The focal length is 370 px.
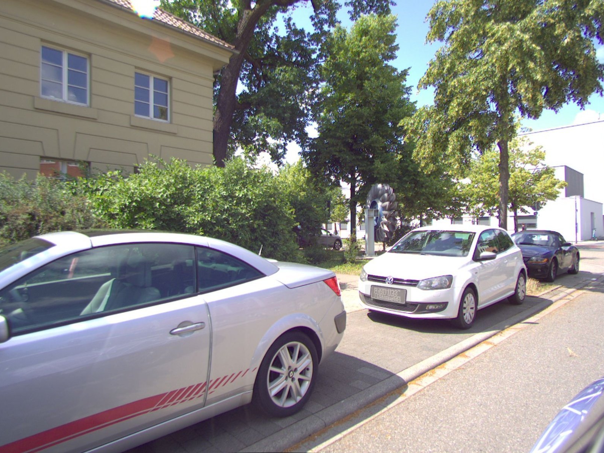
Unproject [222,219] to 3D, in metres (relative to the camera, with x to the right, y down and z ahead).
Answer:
(-1.60, -0.14, 7.41)

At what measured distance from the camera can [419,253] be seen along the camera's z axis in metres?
6.03

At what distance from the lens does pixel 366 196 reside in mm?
19709

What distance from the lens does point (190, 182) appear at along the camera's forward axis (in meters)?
7.72

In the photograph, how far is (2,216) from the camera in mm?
5074

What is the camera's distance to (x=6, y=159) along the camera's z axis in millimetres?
9210

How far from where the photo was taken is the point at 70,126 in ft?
33.8

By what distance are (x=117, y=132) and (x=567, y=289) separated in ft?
41.2

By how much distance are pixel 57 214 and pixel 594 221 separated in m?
56.4

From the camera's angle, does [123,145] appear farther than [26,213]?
Yes

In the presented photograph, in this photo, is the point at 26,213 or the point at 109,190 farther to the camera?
the point at 109,190

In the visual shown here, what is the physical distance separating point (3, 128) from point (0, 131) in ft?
0.33

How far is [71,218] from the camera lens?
18.1ft

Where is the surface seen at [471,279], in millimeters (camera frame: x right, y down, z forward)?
(2372, 716, 5469)

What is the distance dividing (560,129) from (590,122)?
348cm

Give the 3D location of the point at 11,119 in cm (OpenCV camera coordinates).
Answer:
(-762, -271, 927)

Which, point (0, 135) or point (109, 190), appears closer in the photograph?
point (109, 190)

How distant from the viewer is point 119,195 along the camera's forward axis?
6.98 m

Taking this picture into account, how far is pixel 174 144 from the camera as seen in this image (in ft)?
41.3

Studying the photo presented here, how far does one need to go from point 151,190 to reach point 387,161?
13611 millimetres

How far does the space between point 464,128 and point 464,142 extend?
1.15 feet

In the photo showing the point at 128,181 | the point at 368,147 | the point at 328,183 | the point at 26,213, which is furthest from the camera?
the point at 328,183

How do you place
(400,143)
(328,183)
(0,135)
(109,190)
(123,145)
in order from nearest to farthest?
(109,190) → (0,135) → (123,145) → (400,143) → (328,183)
